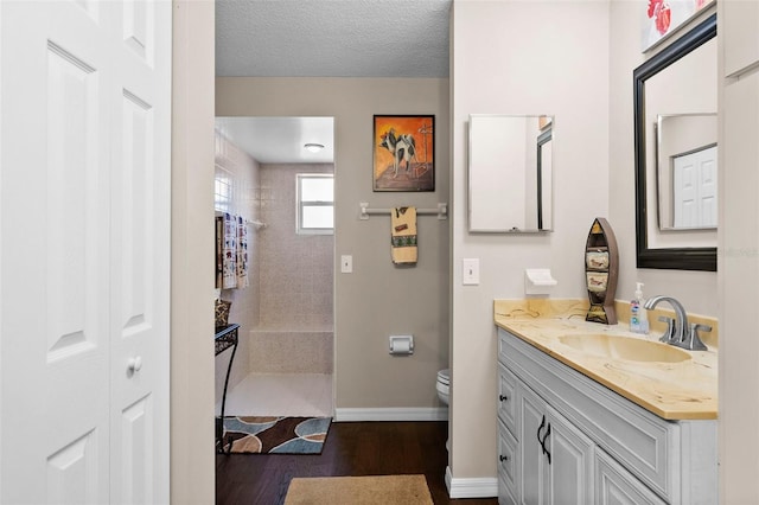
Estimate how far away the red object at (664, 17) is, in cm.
171.0
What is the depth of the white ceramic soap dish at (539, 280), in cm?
211.1
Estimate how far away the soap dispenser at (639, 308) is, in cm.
175.6
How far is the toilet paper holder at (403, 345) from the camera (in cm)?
310.0
